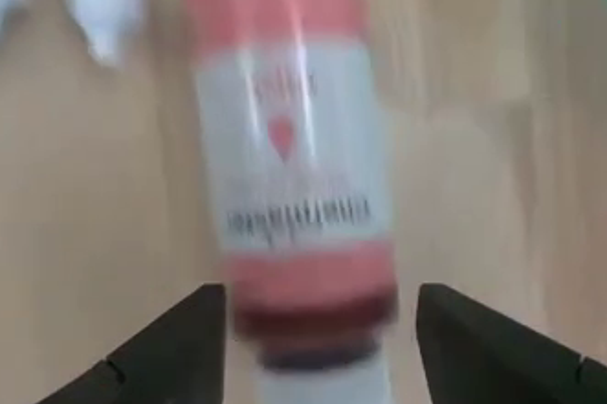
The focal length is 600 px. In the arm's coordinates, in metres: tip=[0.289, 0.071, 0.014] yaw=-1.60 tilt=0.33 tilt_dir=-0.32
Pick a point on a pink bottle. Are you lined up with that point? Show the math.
Pink bottle: at (294, 144)
Spot straight below the gripper: (322, 304)
Offset right in the image ≈ -0.006 m
Offset up in the image ≈ 0.029 m
Image right, in the arm's axes = (cos(yaw), sin(yaw)) = (cos(-1.60), sin(-1.60)) = (-0.029, -1.000)
Image up, in the arm's axes = (-sin(yaw), cos(yaw)) = (1.000, -0.029)
Move = offset right · image right + offset up · image up = -0.006 · (-0.029, -1.000) + 0.029 · (1.000, -0.029) = (0.029, 0.005) m
Target = tip + move = (0.289, 0.071) + (0.029, 0.005) = (0.318, 0.076) m
Length of the move = √(0.029² + 0.005²) = 0.029 m
Lined up (within 0.02 m)? 0.029 ≥ 0.02, so no
